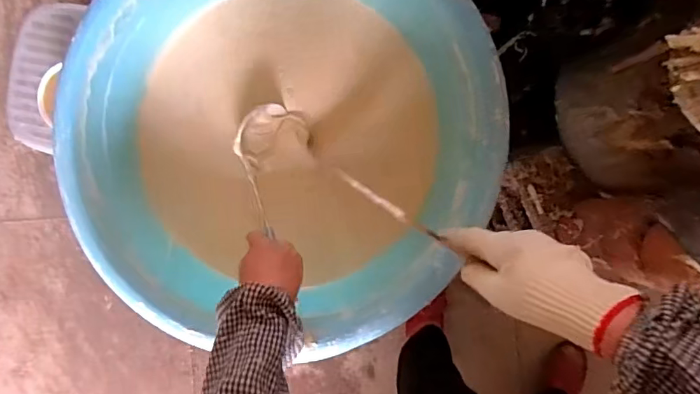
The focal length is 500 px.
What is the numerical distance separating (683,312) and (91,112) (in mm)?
635

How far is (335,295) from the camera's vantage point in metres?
0.622

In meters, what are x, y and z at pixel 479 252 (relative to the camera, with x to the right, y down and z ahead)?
(0.114, 0.049, 0.461)

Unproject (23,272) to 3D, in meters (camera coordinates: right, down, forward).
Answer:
(-0.876, 0.203, 1.245)

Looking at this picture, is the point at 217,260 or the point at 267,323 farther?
the point at 217,260

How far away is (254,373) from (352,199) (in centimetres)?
37.6

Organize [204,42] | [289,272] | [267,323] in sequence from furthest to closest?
[204,42]
[289,272]
[267,323]

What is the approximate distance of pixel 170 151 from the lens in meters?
0.700

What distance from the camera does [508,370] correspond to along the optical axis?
3.658 feet

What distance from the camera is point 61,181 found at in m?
0.572

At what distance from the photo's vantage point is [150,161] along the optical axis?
2.269 ft

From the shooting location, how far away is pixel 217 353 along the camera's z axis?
16.55 inches

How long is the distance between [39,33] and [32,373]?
956mm

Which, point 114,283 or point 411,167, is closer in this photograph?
point 114,283

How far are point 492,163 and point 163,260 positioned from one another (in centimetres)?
44.8

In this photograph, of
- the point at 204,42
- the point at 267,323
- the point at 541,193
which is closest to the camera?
the point at 267,323

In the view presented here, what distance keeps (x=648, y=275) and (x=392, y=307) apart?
0.273m

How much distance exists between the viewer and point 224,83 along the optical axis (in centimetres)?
71.3

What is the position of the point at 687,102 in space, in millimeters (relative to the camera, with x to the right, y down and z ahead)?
(299, -85, 477)

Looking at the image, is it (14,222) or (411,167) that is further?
(14,222)

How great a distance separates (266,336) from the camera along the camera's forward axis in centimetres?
41.0

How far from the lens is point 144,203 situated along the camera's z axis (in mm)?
682

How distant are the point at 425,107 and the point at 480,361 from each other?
0.663m
